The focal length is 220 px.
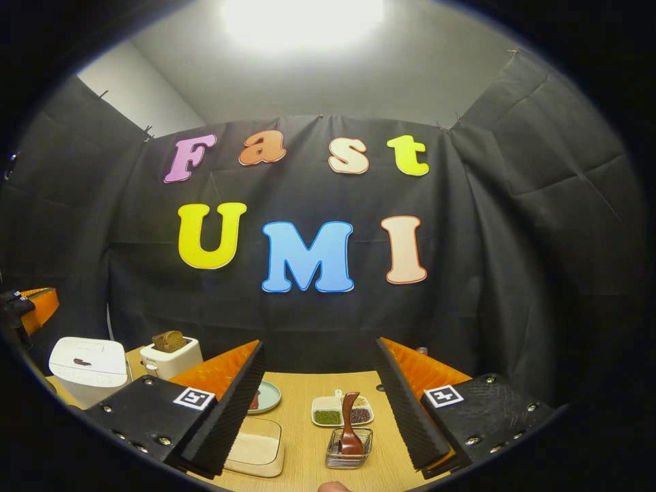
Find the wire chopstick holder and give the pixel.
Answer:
[348, 461]

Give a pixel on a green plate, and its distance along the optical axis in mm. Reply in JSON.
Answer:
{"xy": [268, 396], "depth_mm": 479}

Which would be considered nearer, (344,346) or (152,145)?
(344,346)

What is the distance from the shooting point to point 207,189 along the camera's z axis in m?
0.911

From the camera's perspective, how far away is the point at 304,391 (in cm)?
54.9

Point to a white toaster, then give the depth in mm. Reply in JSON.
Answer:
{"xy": [171, 357], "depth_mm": 396}

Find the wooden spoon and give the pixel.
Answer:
[349, 429]

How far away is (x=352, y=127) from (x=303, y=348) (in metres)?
1.286

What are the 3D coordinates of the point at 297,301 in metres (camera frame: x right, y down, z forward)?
(-0.115, 0.242, 0.808)

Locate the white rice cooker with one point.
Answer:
(87, 369)

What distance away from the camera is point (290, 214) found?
89.6cm

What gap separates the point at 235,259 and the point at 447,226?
3.038ft

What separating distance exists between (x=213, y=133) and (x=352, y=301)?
4.200 ft

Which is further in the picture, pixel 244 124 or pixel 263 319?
pixel 244 124

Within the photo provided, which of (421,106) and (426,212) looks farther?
(421,106)

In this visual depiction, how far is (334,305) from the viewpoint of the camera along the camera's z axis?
806mm

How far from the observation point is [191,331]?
2.487 feet

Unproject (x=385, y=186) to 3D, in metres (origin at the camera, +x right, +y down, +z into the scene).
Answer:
(0.263, -0.310, 0.946)

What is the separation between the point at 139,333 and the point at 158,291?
308mm

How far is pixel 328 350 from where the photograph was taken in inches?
29.85

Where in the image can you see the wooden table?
(303, 437)

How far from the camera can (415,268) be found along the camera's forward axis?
833 millimetres

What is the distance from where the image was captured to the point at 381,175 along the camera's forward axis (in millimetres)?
964
